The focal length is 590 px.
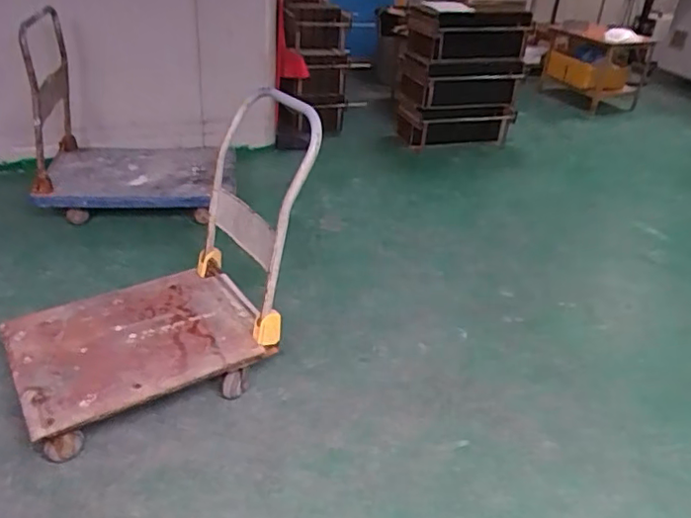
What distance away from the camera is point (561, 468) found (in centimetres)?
158.5

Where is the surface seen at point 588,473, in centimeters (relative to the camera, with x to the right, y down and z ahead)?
(63.3, 55.9, 158.3)

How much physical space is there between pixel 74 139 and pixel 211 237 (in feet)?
3.959

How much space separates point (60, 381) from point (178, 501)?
1.405 ft

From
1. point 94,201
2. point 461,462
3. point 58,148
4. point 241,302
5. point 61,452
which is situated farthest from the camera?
point 58,148

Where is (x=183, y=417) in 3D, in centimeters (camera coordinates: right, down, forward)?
(-45.3, 44.3, 162.2)

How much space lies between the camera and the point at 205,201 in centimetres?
238.5

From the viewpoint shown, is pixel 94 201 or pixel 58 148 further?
pixel 58 148

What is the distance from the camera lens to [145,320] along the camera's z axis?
1.658 m

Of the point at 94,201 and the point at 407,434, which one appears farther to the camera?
the point at 94,201

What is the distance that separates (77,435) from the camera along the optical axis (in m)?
1.468

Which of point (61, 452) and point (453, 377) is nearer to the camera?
point (61, 452)

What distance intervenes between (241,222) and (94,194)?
93.8 centimetres

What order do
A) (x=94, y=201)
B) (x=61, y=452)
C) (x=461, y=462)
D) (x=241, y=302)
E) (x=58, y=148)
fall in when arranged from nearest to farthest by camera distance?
(x=61, y=452) < (x=461, y=462) < (x=241, y=302) < (x=94, y=201) < (x=58, y=148)

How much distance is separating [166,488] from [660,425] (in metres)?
1.371

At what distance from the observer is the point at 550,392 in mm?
1807

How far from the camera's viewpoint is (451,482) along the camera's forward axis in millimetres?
1525

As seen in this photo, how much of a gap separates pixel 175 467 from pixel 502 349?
109.0 cm

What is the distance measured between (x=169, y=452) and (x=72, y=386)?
30.5 cm

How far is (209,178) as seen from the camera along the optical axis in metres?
2.508

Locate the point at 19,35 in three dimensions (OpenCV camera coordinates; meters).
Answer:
(-1.199, -0.823, 2.103)

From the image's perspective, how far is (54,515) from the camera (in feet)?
4.507

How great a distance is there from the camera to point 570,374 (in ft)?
6.127
